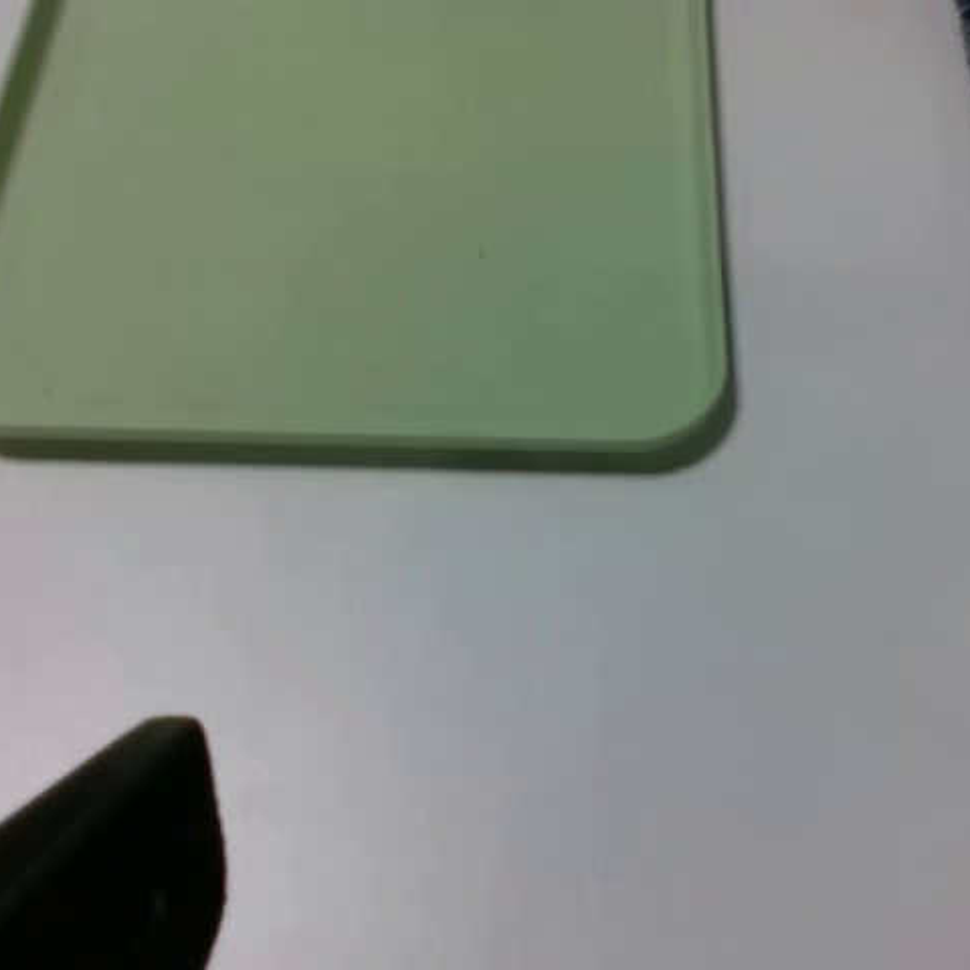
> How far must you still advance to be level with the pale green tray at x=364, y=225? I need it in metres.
0.280 m
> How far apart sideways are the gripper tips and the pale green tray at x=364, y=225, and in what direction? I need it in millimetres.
Left by 84 mm
